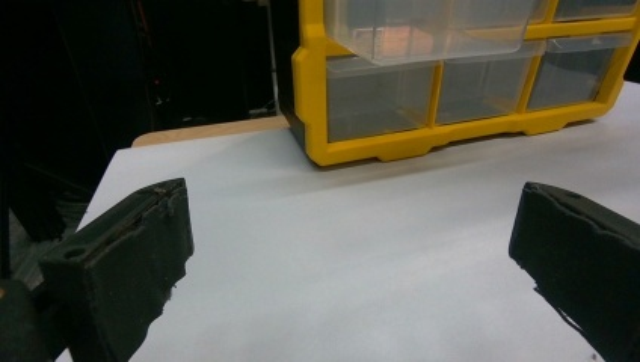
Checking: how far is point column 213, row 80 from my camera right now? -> 166.6 cm
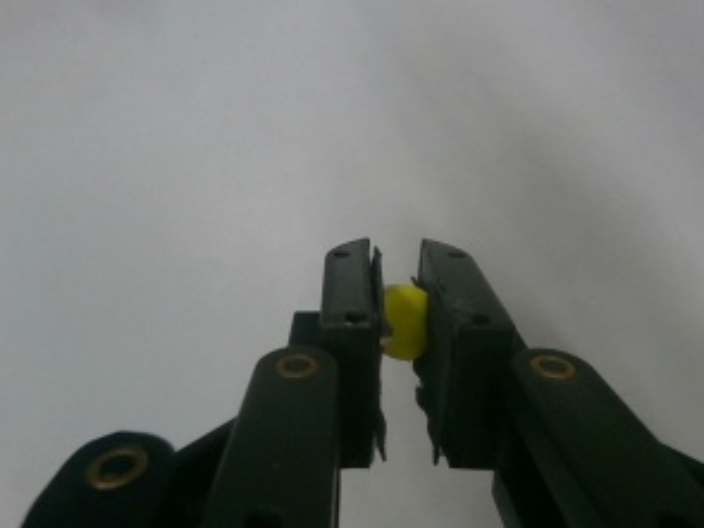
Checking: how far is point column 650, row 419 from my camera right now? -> 14.2 cm
